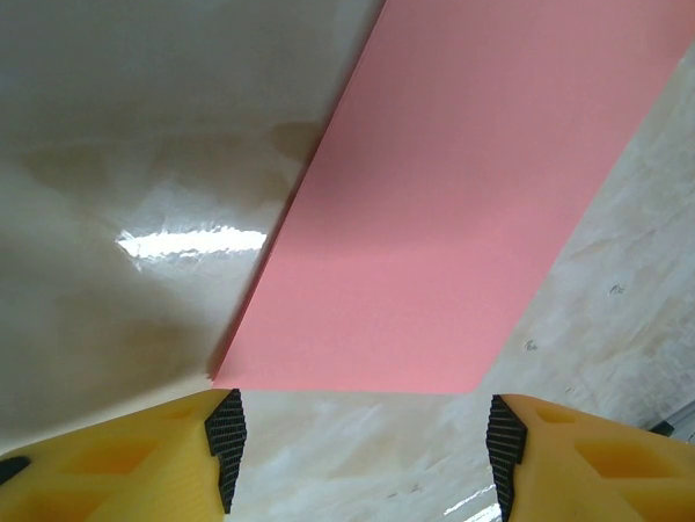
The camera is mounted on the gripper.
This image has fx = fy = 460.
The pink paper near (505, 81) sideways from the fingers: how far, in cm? 3.1 centimetres right
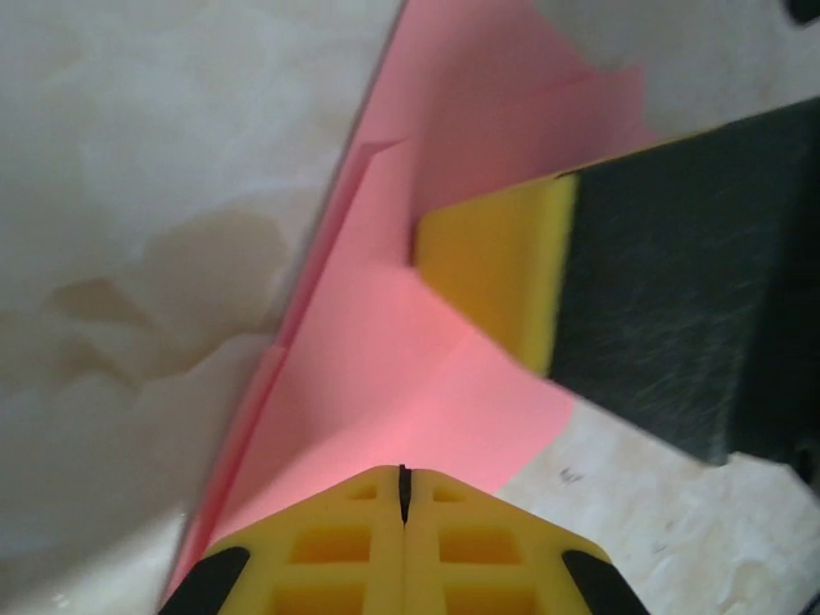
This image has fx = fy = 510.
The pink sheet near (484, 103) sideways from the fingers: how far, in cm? 1.9 centimetres right
